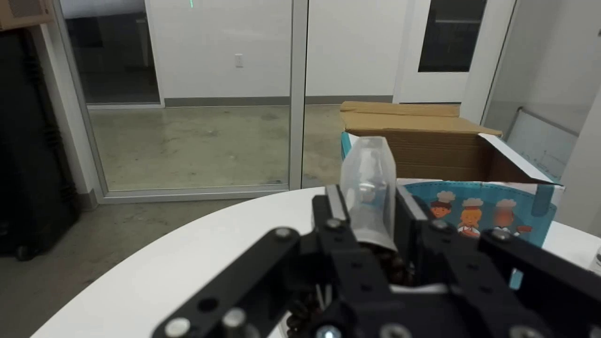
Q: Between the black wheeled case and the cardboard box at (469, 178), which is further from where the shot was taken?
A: the black wheeled case
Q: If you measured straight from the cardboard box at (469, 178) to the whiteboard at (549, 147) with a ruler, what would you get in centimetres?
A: 92.4cm
